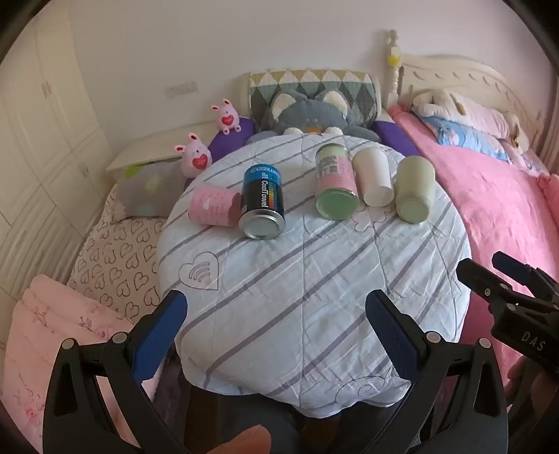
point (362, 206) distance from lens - 34 cm.
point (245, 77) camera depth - 97 cm.
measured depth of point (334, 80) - 88 cm.
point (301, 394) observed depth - 18 cm.
